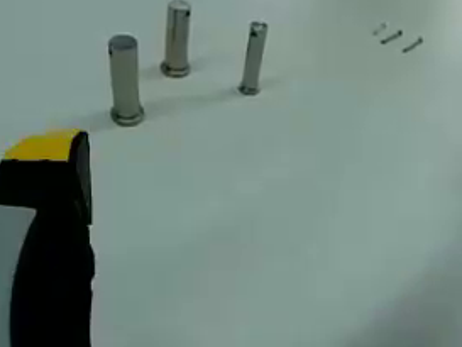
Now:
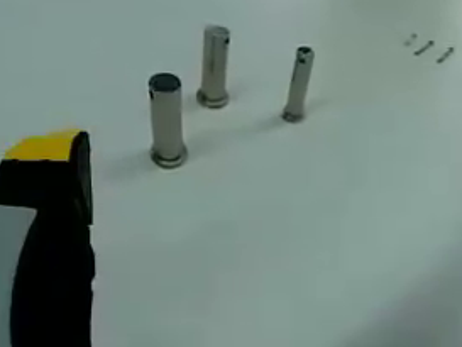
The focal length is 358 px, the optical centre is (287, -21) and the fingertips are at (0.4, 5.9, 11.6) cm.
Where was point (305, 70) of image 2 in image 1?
[258, 43]
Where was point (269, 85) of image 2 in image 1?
[230, 59]
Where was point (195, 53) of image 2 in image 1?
[165, 29]
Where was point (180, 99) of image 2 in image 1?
[137, 60]
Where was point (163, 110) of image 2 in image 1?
[120, 70]
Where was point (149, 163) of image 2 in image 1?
[109, 121]
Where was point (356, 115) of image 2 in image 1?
[313, 93]
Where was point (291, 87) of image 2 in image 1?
[247, 60]
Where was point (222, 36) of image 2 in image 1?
[183, 9]
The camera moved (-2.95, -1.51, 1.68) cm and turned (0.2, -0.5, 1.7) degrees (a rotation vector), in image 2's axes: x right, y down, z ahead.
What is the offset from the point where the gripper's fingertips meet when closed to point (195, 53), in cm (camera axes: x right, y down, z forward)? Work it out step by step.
Same point in image 1: (165, 29)
Lens distortion: too large to triangulate
Estimated depth ≈ 33.6 cm
Right of the camera ≈ -9.0 cm
Down from the camera ≈ 7.2 cm
Offset = (right, down, depth) - fingertips = (-9.0, 7.2, 33.6) - (0.4, 5.9, 11.6) = (-9.4, 1.3, 22.0) cm
If I closed now, would that point be between the fingertips? no
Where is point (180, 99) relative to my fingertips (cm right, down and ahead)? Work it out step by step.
Same point in image 1: (137, 60)
Lens distortion: too large to triangulate
Estimated depth ≈ 19.5 cm
Right of the camera ≈ -6.3 cm
Down from the camera ≈ 7.1 cm
Offset = (right, down, depth) - fingertips = (-6.3, 7.1, 19.5) - (0.4, 5.9, 11.6) = (-6.7, 1.2, 7.9) cm
If I closed now, would that point be between the fingertips? no
